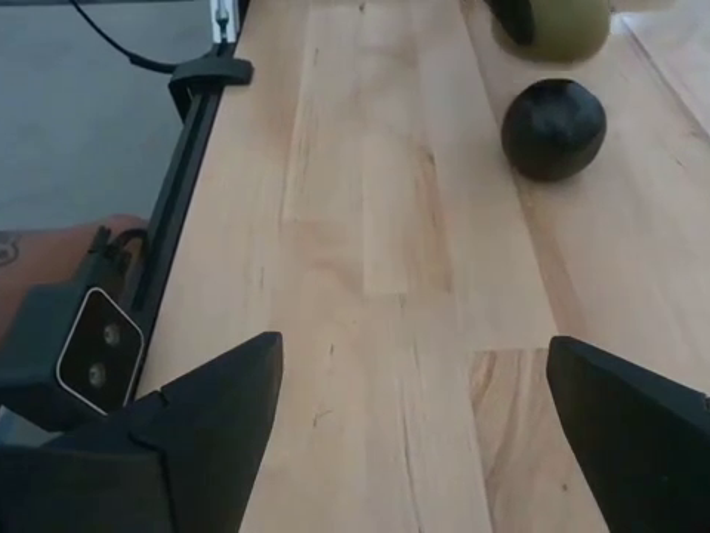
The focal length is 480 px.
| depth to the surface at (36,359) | 7 in. |
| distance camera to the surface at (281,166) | 12 in. |
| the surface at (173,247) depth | 11 in. |
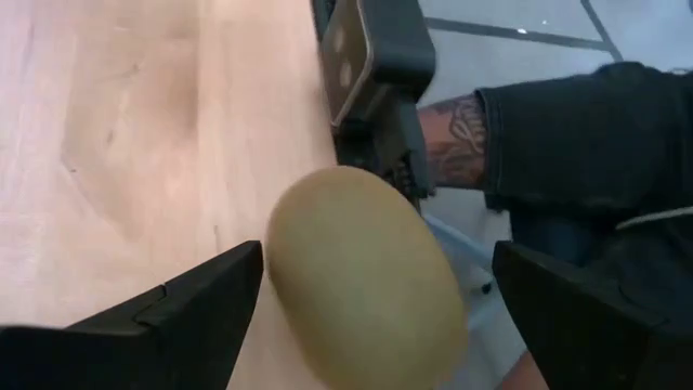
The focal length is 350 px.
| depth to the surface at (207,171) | 5 in. |
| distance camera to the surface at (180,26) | 6 in. |
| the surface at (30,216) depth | 5 in. |
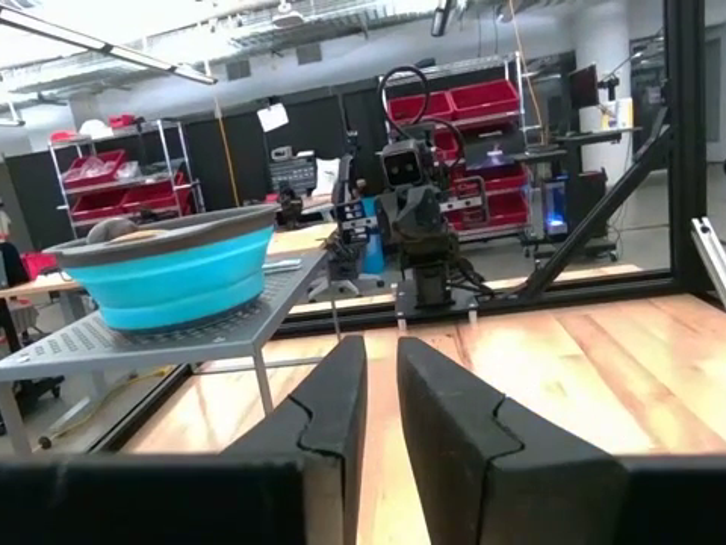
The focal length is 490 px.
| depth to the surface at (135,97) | 187 in. |
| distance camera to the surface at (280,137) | 187 in. |
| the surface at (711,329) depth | 24 in. |
